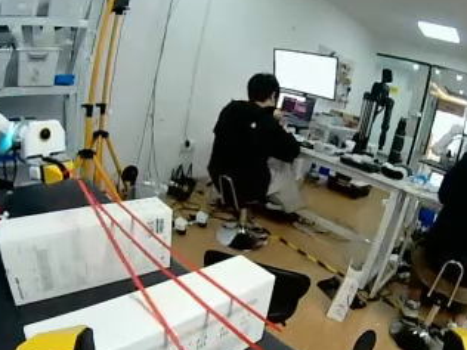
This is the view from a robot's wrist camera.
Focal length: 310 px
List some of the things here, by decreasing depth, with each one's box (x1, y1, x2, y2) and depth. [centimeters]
- computer monitor: [273, 49, 338, 100], 237.4 cm
- white storage bin: [18, 47, 59, 86], 127.8 cm

